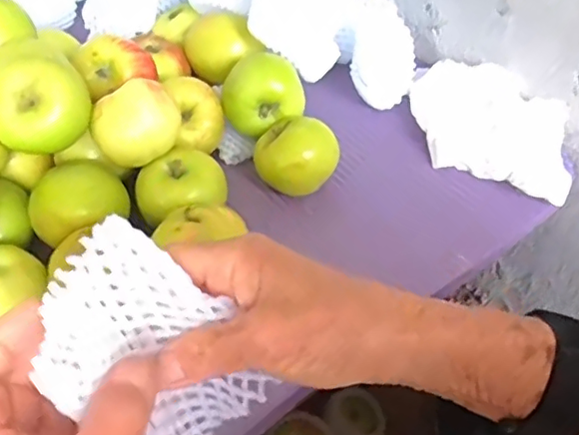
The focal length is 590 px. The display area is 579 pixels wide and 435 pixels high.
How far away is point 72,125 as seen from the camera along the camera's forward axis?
1.248 feet

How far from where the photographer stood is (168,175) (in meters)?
0.411

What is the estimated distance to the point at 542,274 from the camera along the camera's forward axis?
1.961 feet

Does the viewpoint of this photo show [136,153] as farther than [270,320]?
Yes

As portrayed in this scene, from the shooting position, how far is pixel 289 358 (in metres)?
0.239

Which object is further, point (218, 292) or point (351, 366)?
point (218, 292)

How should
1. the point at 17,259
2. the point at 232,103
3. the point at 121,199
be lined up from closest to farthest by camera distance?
the point at 17,259 < the point at 121,199 < the point at 232,103

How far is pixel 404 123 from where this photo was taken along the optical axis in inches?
19.94

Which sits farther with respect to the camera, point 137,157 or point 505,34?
point 505,34

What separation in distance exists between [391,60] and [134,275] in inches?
13.50

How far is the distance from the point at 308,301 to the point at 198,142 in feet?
0.808

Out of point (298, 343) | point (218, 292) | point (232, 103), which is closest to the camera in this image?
point (298, 343)

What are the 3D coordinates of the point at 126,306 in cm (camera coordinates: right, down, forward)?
(-6.9, 3.8, 25.1)

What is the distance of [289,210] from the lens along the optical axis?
0.453m

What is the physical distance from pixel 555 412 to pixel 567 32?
315 millimetres

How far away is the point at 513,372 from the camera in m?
0.245

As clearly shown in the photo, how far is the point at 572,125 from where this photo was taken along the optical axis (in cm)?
48.5

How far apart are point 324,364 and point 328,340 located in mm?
10

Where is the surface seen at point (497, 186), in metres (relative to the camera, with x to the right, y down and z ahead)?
(0.161, -0.024, 0.460)

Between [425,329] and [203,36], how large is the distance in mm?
370

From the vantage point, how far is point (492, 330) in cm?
24.7

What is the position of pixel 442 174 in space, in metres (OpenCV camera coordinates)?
(0.123, -0.035, 0.477)

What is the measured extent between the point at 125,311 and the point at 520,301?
1.663 ft
